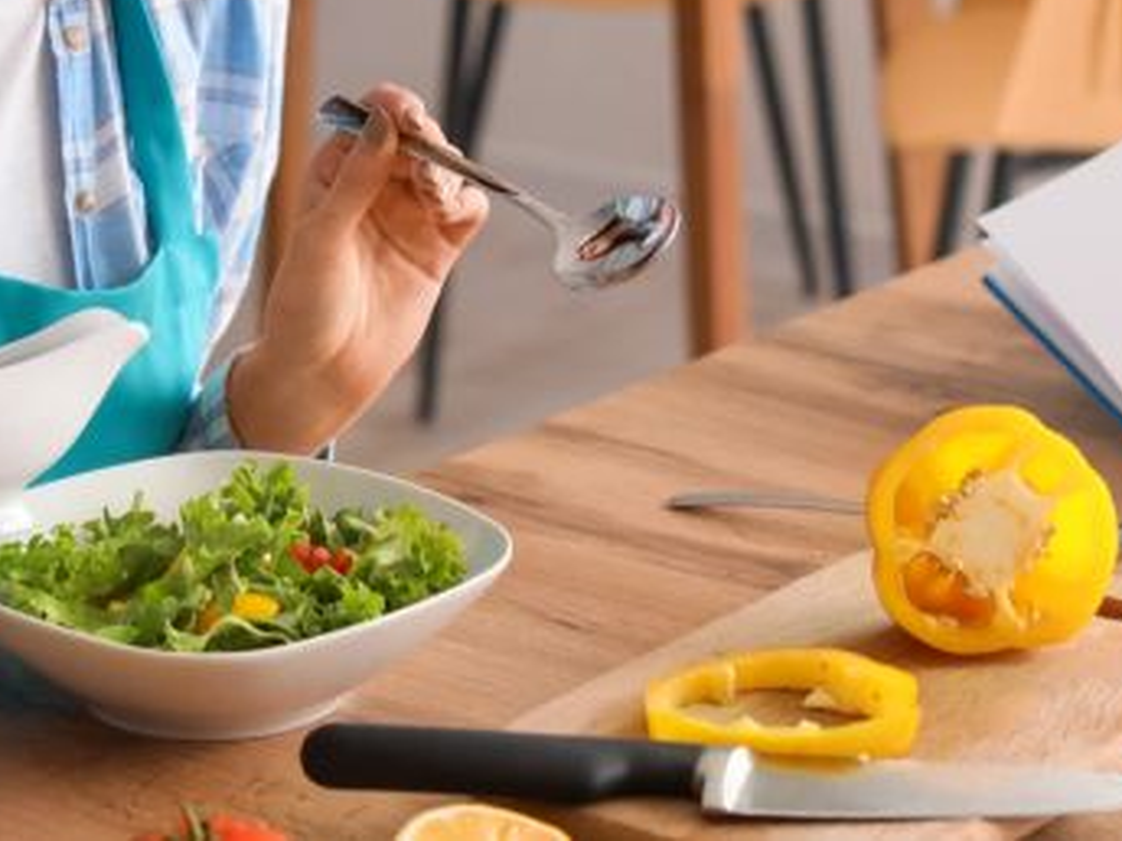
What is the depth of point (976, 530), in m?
1.362
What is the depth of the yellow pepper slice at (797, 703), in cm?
130.3
